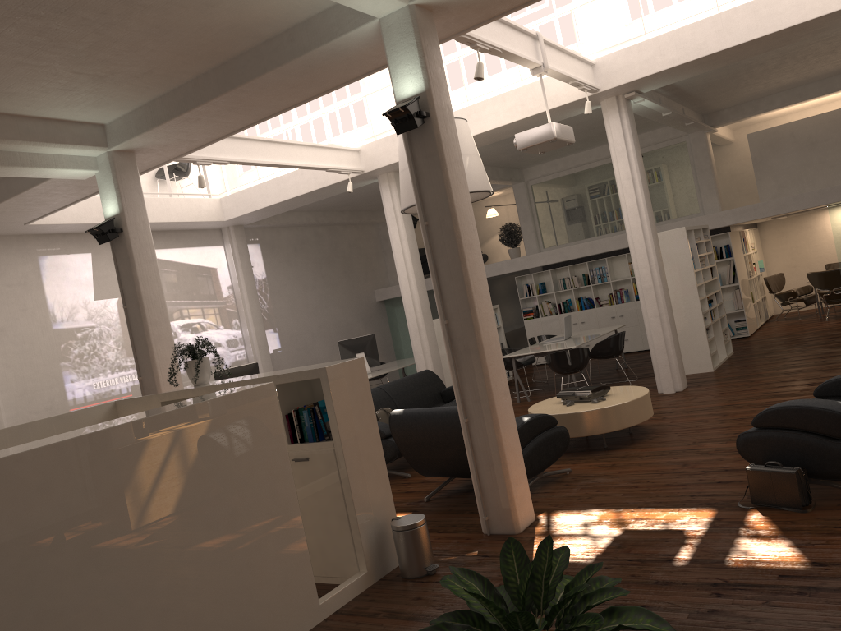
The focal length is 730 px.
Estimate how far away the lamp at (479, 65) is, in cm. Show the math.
Endpoints: (477, 49), (477, 81)
Physical span ≈ 35.6 cm
Span in pixels = 81 - 49 = 32 px
Depth = focal length × physical span / span in pixels = 730 × 35.6 / 32 = 812.1 cm
